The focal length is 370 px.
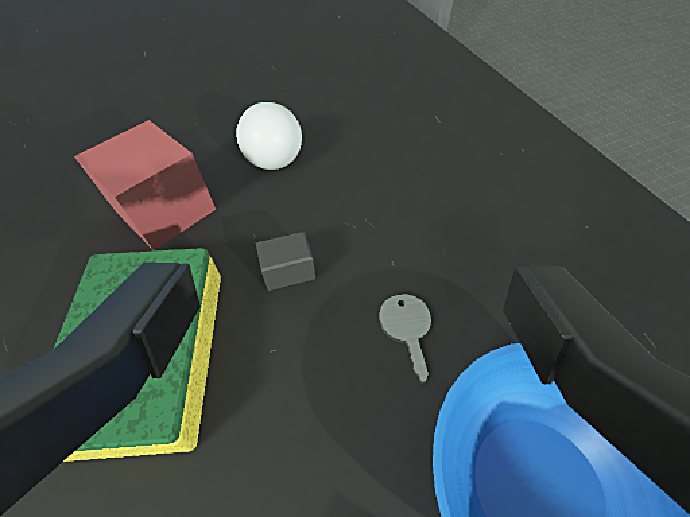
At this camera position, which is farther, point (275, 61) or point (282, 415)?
point (275, 61)

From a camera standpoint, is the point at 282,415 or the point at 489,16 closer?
the point at 282,415

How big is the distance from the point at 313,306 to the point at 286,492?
0.278 feet

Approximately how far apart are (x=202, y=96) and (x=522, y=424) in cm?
32.7

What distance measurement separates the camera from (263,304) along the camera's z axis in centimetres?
19.8

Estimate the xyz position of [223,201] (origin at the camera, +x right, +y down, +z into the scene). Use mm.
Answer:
(-80, -38, 242)

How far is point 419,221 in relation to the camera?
0.759 ft

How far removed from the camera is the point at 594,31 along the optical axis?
1847mm

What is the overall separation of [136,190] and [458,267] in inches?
7.04

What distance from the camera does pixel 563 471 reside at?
0.149m

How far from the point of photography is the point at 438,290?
20.3 cm

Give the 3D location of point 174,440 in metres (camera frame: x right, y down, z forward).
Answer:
(-0.064, 0.069, 0.139)

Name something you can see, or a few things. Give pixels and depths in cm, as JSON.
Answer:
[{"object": "bowl", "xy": [530, 451], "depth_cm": 15.3}, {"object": "block", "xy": [286, 260], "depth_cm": 18.8}, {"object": "key", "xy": [407, 326], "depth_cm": 18.7}, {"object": "ball", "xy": [268, 135], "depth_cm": 22.6}]

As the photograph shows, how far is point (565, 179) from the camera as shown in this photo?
25.3cm

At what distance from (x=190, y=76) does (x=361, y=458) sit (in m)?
0.338

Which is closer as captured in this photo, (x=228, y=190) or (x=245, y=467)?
(x=245, y=467)

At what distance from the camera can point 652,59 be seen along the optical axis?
1.686 m

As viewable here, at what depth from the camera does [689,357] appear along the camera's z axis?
7.11 inches
